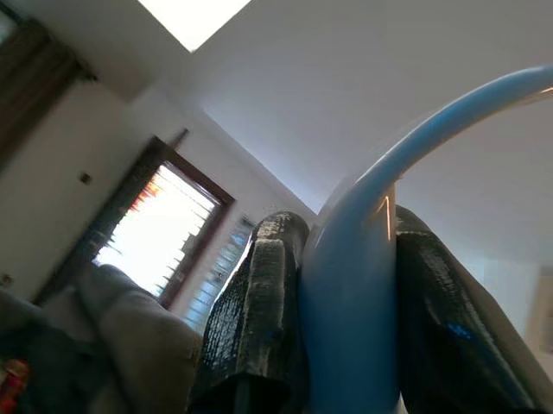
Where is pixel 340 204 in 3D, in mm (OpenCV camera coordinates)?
(12, 0, 67)

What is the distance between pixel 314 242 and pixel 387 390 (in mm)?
31

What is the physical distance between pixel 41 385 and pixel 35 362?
2.18 inches

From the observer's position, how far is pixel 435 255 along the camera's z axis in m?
0.07

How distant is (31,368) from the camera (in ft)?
2.63

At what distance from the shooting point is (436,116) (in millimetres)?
65

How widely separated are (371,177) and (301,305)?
0.03 metres

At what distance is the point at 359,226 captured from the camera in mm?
65

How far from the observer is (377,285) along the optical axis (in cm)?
6.5

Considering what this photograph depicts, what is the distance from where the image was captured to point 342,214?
2.59 inches

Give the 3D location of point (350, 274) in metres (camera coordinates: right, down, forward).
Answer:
(0.014, 0.013, 0.065)

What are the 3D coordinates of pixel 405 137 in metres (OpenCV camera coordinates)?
(0.024, -0.012, 0.065)

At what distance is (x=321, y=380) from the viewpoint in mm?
66

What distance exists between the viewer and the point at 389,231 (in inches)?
2.66

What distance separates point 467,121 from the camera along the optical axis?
2.59 inches
